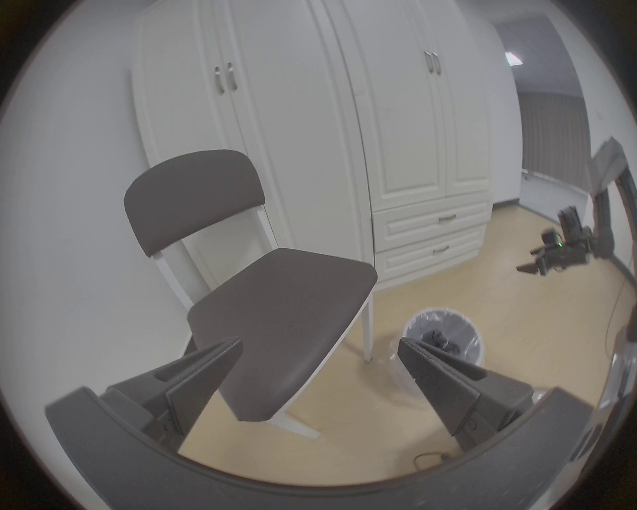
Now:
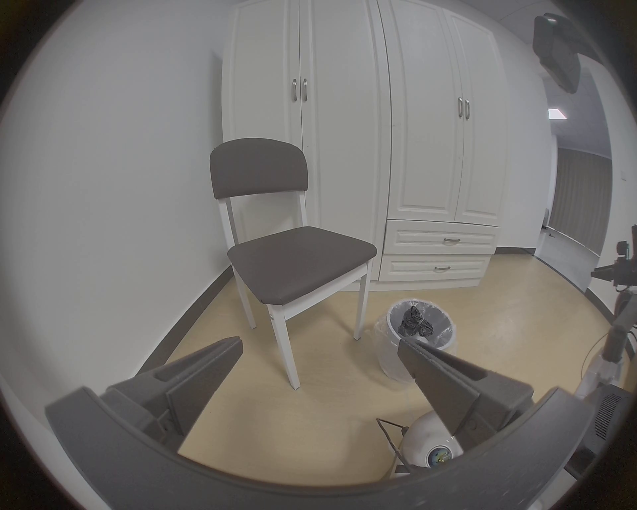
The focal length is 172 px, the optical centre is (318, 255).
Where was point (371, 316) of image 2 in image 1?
[378, 327]
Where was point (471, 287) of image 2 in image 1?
[472, 259]
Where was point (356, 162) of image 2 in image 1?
[318, 151]
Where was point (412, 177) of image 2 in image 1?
[392, 155]
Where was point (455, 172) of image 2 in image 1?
[438, 139]
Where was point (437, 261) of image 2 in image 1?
[434, 244]
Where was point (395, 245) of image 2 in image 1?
[387, 240]
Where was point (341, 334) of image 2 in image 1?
[351, 359]
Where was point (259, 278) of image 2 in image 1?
[226, 378]
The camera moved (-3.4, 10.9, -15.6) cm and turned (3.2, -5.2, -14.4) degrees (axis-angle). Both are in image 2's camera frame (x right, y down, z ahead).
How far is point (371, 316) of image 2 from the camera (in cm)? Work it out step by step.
Same point in image 1: (378, 327)
Lens distortion: small
With the camera's turn undone = (378, 327) rotated by (-3.2, 5.2, 14.4) degrees = (375, 357)
Shift in y = 357 - 316 = 41 px
Pixels from centre = 357 - 255 = 102 px
Depth = (focal length * move down - pixels from centre * move ahead) / shift = (172 * 10.9 - 102 * (-15.6)) / 41 = (1874.8 - (-1591.2)) / 41 = 3466 / 41 = 84.5 cm
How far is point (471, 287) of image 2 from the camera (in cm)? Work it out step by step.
Same point in image 1: (472, 259)
Lens distortion: too large to triangulate
Depth by eye: about 94.8 cm
